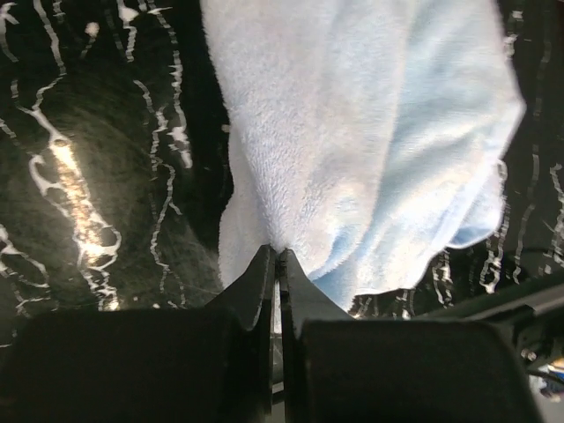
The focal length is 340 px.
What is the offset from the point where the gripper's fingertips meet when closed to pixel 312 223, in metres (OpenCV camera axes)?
(0.017, -0.015, 0.025)

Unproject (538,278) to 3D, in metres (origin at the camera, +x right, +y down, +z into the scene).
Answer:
(0.285, 0.071, 0.379)

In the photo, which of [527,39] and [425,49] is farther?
[527,39]

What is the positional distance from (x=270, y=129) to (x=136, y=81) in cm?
9.6

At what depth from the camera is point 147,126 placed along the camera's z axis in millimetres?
209

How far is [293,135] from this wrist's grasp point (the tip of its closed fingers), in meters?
0.063

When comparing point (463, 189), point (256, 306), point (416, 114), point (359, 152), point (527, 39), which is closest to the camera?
point (256, 306)

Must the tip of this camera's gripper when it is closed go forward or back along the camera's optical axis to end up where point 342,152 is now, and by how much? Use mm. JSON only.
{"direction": "forward", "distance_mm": 43}

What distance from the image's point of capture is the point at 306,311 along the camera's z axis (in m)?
0.080

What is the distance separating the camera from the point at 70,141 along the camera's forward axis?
0.650 feet

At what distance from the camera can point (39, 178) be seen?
7.77 inches

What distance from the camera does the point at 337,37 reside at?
0.185 m

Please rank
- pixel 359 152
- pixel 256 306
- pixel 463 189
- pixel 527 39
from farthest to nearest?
1. pixel 527 39
2. pixel 463 189
3. pixel 359 152
4. pixel 256 306

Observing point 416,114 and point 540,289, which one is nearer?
point 416,114

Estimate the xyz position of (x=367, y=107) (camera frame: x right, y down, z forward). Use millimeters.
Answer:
(49, -62, 200)

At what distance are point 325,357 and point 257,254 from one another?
10.2cm

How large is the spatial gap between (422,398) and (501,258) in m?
0.385

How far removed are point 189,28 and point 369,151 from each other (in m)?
0.130

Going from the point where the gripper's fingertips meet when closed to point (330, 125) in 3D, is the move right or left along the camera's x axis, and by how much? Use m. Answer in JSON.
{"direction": "right", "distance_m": 0.027}

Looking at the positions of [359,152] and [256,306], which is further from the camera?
[359,152]

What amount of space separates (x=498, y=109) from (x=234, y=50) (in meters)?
0.172

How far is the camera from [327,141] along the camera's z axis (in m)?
0.186

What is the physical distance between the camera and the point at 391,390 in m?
0.030

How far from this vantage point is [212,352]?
0.034 metres

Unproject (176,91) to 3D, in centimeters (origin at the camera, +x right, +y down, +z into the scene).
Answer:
(-6.5, -7.6, 21.0)

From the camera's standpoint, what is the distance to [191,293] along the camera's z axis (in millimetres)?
247
